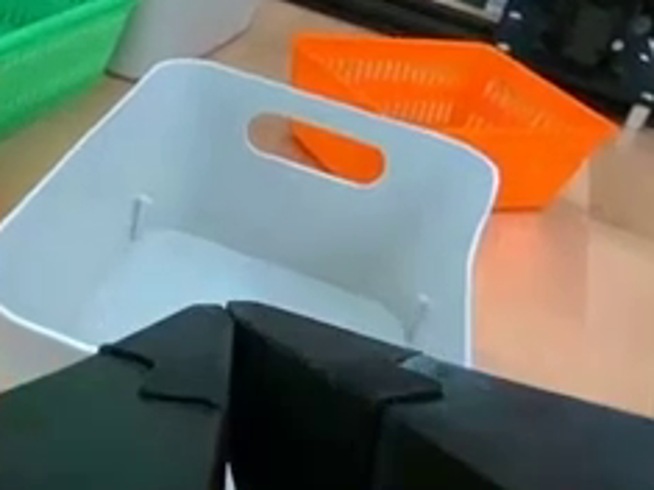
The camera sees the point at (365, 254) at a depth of 0.403 m.
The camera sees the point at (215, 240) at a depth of 0.411 m.
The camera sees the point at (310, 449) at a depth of 0.074 m.
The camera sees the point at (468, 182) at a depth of 0.374 m.
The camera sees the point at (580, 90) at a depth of 0.742 m.
